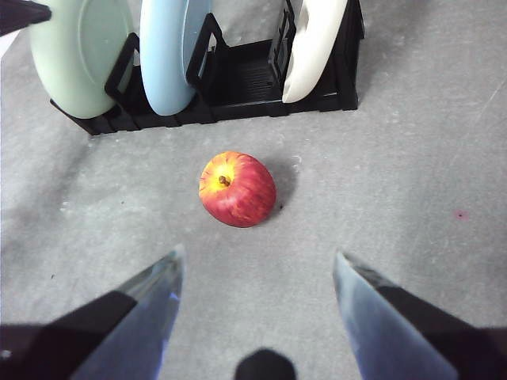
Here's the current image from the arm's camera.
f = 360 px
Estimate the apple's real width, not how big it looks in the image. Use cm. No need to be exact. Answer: ~8 cm.
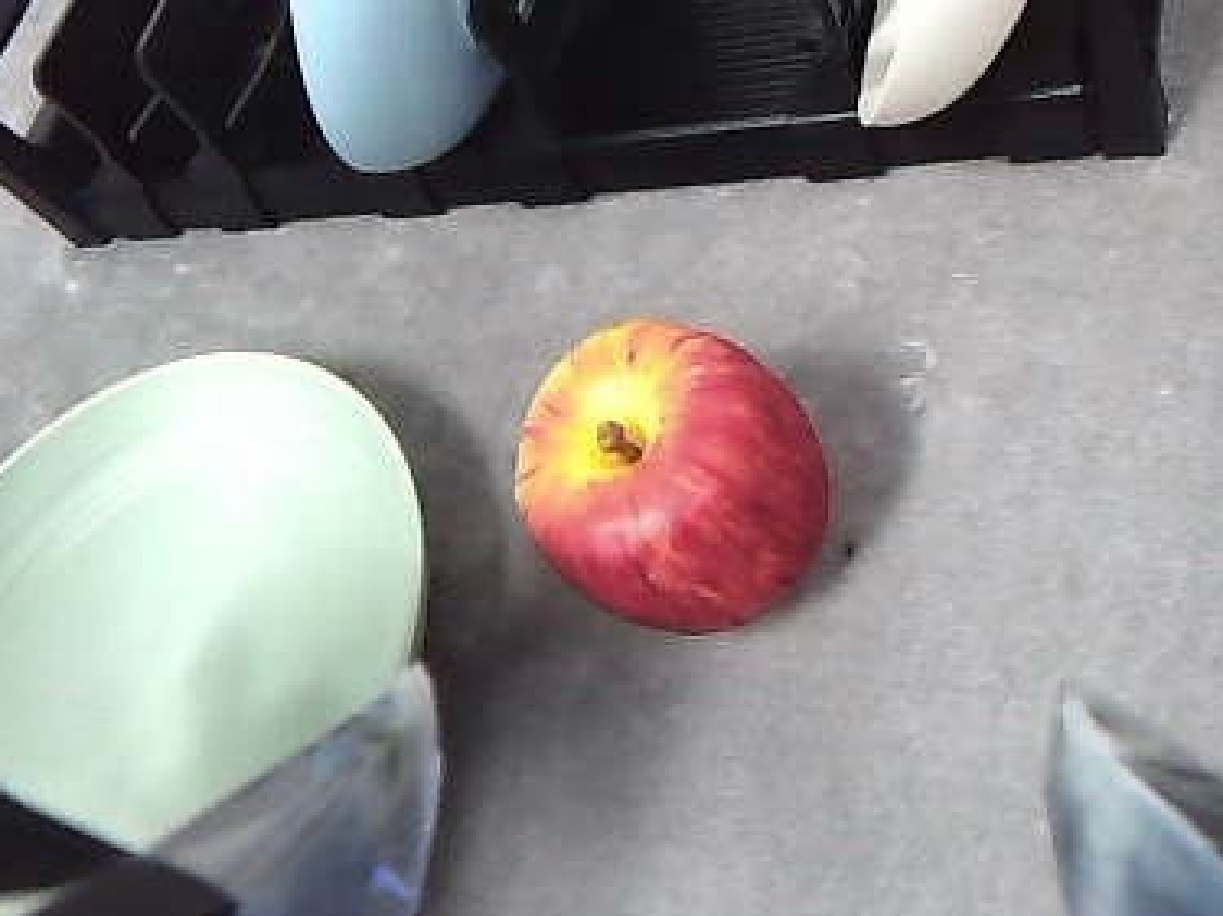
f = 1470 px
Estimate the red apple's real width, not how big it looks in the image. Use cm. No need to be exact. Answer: ~8 cm.
